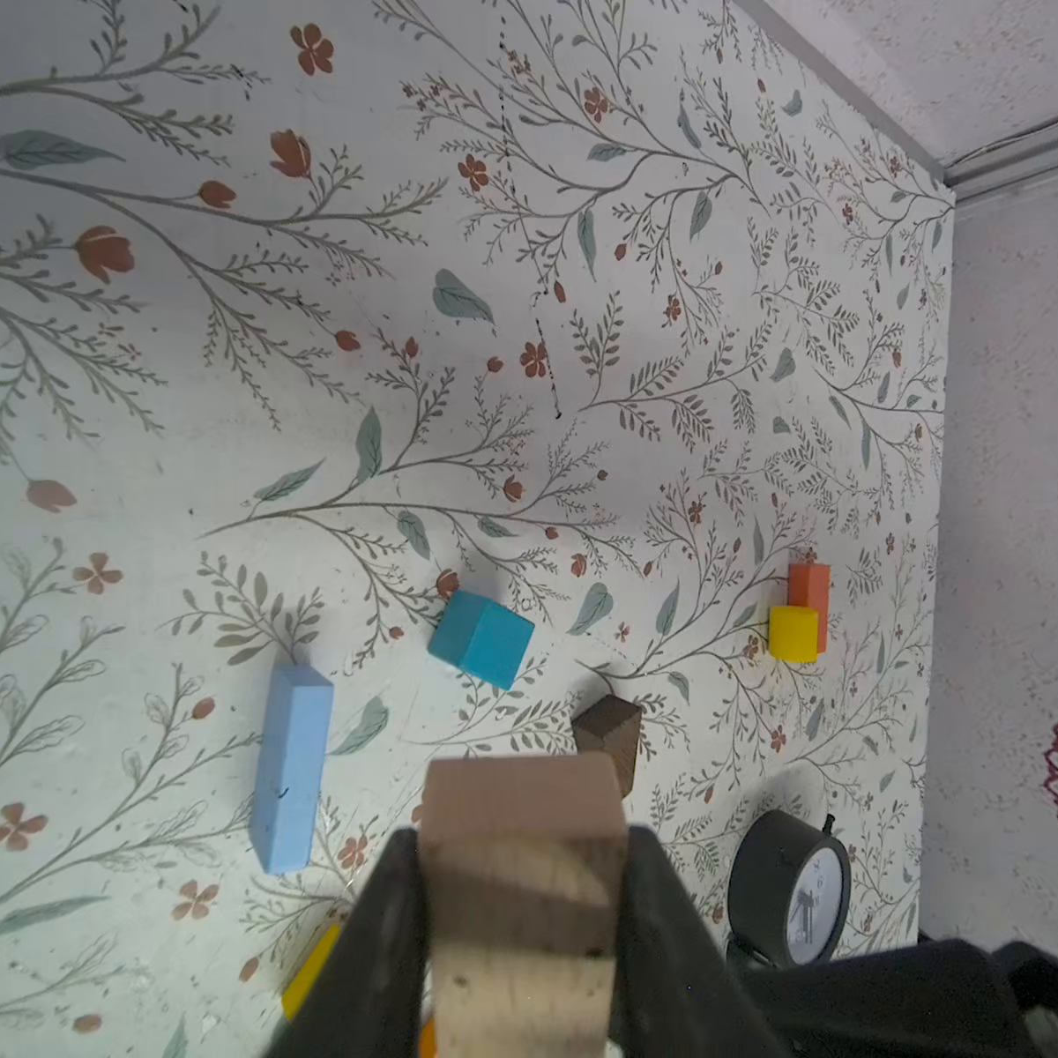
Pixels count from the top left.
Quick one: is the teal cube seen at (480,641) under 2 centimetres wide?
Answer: No.
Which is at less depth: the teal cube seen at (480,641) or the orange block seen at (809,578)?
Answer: The teal cube.
